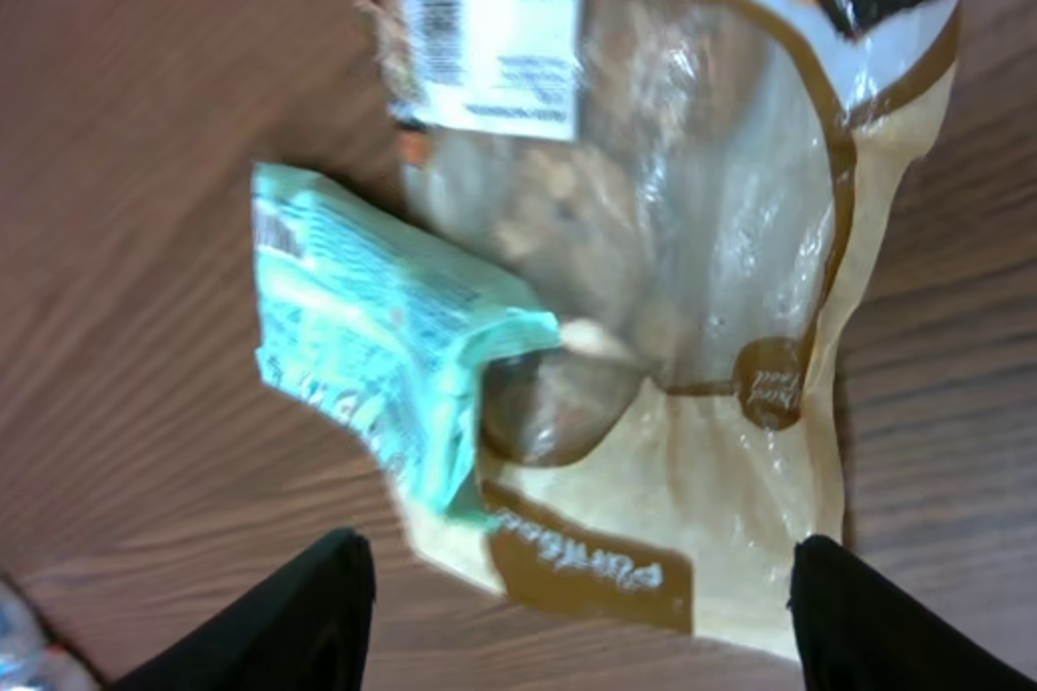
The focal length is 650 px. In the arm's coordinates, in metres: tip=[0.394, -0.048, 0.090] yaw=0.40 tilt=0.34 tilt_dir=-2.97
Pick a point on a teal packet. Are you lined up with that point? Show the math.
Teal packet: pixel (391, 313)
Where the gripper would land: (698, 367)
Error right in the picture ≈ -0.085 m
Error up in the picture ≈ 0.007 m
Picture right, in the arm's axes = (cos(yaw), sin(yaw)) = (cos(0.40), sin(0.40)) = (0.921, 0.389)
Picture up, in the arm's axes = (-sin(yaw), cos(yaw)) = (-0.389, 0.921)
Move = error right × picture right + error up × picture up = -0.085 × (0.921, 0.389) + 0.007 × (-0.389, 0.921) = (-0.081, -0.027) m
Target = tip + move = (0.394, -0.048) + (-0.081, -0.027) = (0.313, -0.075) m
Length of the move = √((-0.081)² + (-0.027)²) = 0.085 m
Lined up (within 0.02 m)? 0.085 ≥ 0.02, so no
